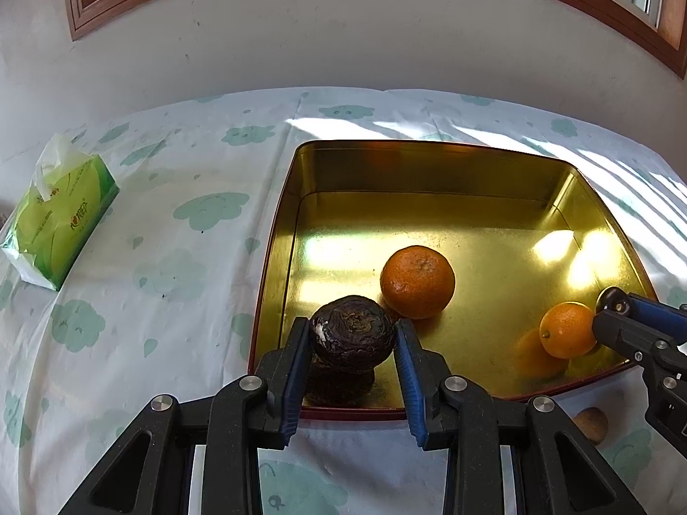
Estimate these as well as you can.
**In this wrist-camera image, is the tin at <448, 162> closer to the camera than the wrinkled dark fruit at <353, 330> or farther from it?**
farther

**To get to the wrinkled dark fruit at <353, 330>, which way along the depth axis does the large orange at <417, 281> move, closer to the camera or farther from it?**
closer

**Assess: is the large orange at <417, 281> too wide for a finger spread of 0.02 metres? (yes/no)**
yes

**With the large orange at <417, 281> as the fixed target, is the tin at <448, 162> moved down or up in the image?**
down

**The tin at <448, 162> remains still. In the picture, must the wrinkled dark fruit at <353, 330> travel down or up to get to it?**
up

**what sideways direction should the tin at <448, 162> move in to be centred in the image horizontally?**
left

